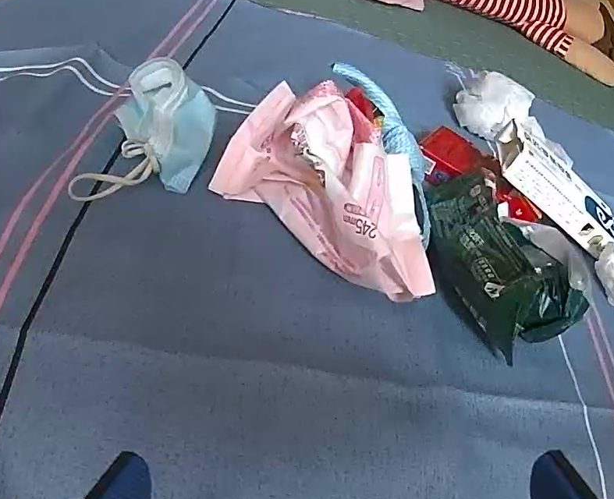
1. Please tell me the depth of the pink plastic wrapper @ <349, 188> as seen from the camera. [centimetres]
It's about 24.5 cm away.
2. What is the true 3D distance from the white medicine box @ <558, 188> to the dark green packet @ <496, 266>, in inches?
Roughly 4.6 in in a straight line.
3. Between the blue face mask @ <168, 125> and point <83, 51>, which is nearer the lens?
The blue face mask @ <168, 125> is nearer the lens.
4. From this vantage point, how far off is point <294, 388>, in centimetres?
Around 19.8 cm.
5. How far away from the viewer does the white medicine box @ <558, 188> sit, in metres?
Close to 0.306 m.
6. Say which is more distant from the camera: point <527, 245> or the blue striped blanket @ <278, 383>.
Point <527, 245>, it's more distant.
